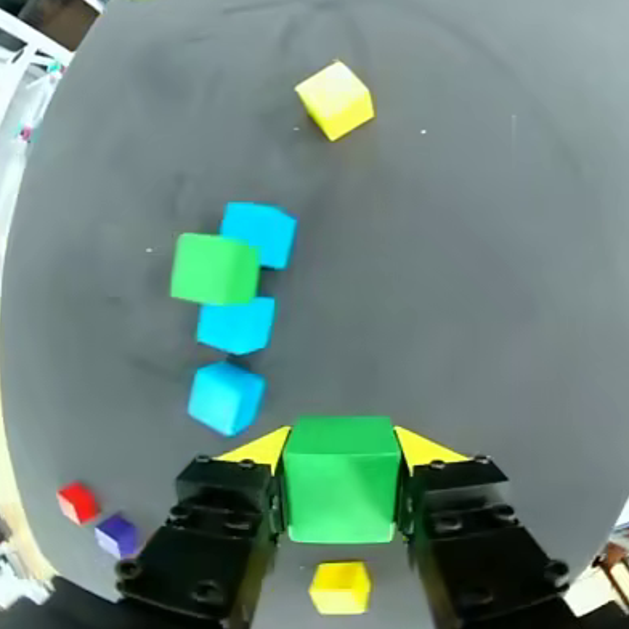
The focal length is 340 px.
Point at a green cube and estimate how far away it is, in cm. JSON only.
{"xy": [214, 265], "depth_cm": 13.7}
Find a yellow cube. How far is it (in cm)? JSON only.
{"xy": [337, 100], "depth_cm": 15.7}
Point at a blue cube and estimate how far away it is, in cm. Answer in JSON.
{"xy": [259, 225], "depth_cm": 16.4}
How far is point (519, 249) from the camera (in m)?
0.171
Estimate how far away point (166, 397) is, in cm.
21.0
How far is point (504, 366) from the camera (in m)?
0.173
